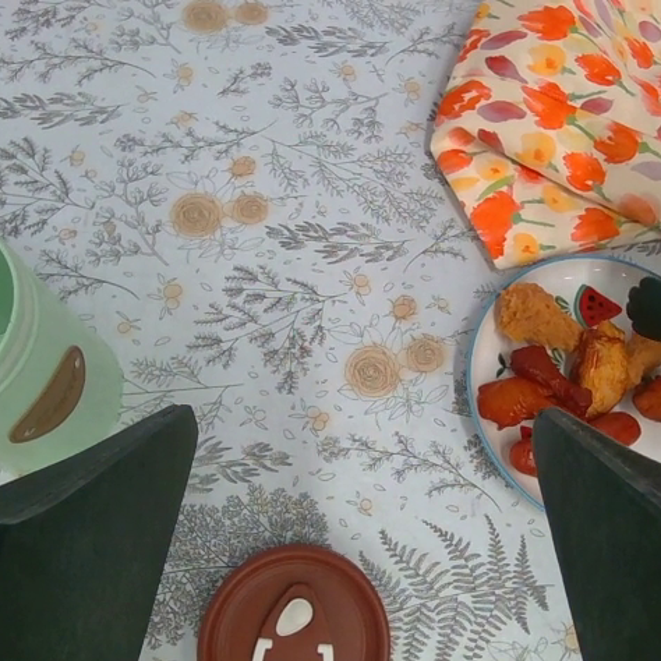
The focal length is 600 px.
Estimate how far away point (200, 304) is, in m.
0.436
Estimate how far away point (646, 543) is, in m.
0.089
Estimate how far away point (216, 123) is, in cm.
49.0
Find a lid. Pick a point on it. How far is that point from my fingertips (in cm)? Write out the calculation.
Where the fingertips would meet: at (365, 417), depth ≈ 14.9 cm
Lid: at (294, 617), depth ≈ 35.3 cm
Forward = object depth - fingertip depth = 35.3 - 14.9 = 20.4 cm
Right of the fingertips ≈ -4.5 cm
Down from the fingertips ≈ 14.4 cm
Distance = √(forward² + right² + down²) = √(20.4² + (-4.5)² + 14.4²) = 25.4 cm
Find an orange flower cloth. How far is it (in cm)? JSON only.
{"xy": [639, 124], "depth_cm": 45.8}
